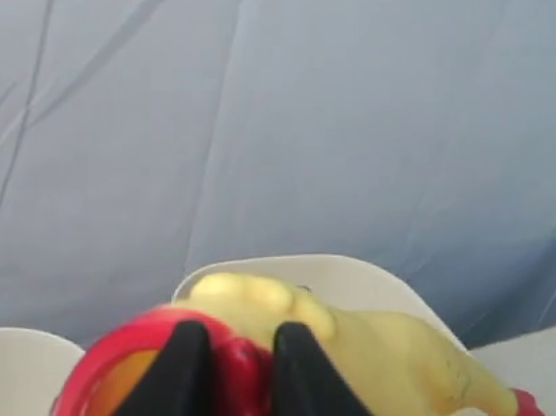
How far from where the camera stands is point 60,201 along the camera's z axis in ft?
1.589

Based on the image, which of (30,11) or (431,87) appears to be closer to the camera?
(30,11)

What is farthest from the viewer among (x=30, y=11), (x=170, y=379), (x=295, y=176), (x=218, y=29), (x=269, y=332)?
(x=295, y=176)

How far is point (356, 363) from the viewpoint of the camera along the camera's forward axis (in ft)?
0.464

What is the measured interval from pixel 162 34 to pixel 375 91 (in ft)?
0.640

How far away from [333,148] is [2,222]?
27.2cm

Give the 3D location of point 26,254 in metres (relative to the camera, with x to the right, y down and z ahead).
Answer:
(-0.191, 0.036, 0.501)

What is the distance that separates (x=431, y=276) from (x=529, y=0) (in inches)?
12.16

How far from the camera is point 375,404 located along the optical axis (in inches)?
5.41

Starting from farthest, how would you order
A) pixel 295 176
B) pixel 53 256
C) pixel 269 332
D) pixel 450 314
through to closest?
pixel 450 314 → pixel 295 176 → pixel 53 256 → pixel 269 332

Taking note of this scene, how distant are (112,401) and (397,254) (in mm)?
597

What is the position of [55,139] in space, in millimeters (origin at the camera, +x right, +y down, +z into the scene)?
(-153, -47, 452)

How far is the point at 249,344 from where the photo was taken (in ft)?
0.374

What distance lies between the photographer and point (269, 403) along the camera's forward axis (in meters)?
0.110

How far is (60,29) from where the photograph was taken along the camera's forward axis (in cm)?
40.8

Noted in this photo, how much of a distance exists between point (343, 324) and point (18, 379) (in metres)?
0.288

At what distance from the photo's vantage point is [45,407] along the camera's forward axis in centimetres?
38.3

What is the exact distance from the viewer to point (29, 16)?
1.299 feet

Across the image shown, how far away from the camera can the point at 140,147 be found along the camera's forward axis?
485 mm

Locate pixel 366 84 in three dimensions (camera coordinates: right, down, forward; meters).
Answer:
(0.071, -0.100, 0.544)

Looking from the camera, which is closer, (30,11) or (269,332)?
(269,332)

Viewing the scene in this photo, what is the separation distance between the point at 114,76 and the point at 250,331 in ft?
1.162

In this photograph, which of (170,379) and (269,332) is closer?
(170,379)
